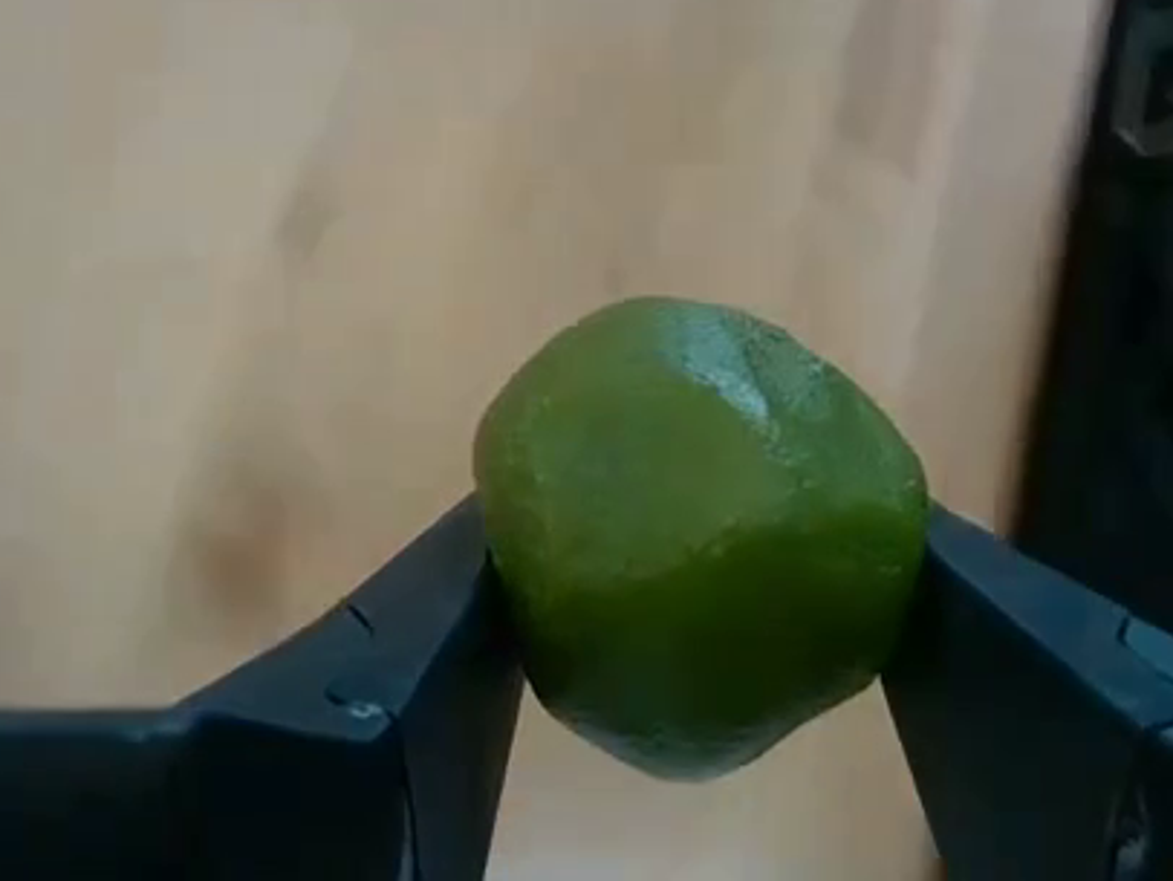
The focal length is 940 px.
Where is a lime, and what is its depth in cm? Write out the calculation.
Pixel: (703, 475)
Endpoints: (568, 331), (816, 714)
Apparent span = sqrt((816 - 568)**2 + (714 - 331)**2) = 456 px
Physical span ~ 4.2 cm
Depth = focal length * physical span / apparent span = 940 * 4.2 / 456 = 8.7 cm
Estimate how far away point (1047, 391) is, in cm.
31.9
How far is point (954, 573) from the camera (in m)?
0.079
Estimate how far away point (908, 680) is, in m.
0.086
